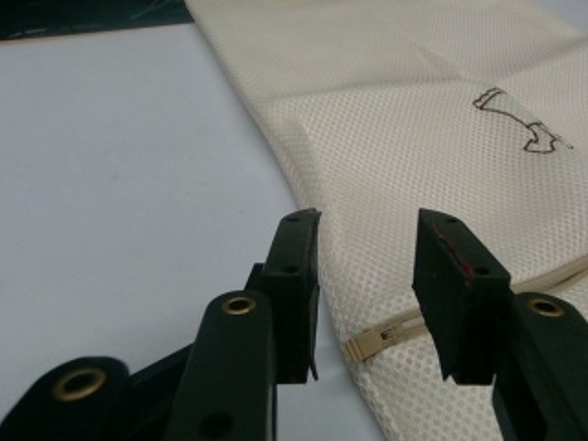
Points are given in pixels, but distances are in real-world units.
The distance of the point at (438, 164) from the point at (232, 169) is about 13 cm.
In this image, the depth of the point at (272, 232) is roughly 22 cm.
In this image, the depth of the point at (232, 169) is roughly 25 cm.
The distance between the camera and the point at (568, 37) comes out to 38 cm.
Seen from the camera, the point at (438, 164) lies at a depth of 25 cm.
